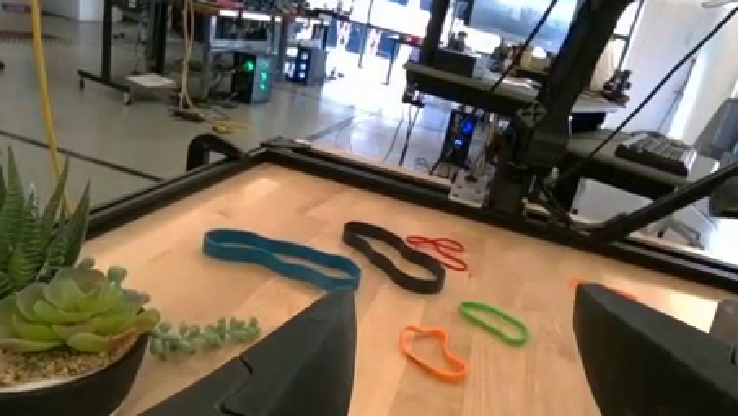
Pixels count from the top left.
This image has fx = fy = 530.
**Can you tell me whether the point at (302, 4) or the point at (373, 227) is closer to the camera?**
the point at (373, 227)

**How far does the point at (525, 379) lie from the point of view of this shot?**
41.0 centimeters

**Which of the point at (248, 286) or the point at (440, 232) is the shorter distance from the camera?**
the point at (248, 286)

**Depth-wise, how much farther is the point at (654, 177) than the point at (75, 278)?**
79.0 centimeters

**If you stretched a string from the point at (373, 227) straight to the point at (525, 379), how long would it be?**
26.5 centimeters

